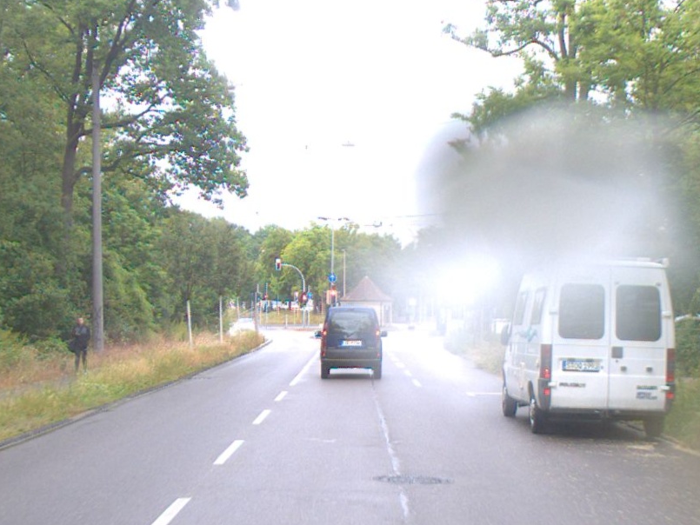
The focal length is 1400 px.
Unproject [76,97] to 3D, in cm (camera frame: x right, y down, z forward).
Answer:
(-1093, -627, 5694)

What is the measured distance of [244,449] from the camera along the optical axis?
55.3ft

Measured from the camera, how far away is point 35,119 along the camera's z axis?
6096 cm

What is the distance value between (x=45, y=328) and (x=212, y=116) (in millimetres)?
12566

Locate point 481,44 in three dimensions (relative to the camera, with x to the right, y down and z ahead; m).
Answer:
(3.25, -5.13, 34.93)

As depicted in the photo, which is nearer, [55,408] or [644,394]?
[644,394]

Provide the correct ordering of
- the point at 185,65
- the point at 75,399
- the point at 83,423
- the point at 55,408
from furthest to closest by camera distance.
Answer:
the point at 185,65 > the point at 75,399 > the point at 55,408 > the point at 83,423

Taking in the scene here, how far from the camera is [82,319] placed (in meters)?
55.1

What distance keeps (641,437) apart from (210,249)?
28476 millimetres

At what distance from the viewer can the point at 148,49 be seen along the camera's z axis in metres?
52.6

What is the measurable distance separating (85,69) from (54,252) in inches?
293

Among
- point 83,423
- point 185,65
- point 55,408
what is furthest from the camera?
point 185,65

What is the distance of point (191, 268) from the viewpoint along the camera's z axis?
4615cm

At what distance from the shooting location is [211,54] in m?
59.1

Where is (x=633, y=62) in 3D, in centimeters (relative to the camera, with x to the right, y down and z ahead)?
(579, -391, 2877)

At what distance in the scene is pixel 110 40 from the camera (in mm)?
57763

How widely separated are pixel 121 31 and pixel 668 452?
40.8 meters

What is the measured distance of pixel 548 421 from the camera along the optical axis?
67.0 ft

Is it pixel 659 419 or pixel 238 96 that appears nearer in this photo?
pixel 659 419

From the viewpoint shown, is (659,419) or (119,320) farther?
(119,320)

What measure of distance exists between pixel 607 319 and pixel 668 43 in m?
7.52

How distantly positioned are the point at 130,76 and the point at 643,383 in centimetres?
4203

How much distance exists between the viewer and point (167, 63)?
53.1 meters
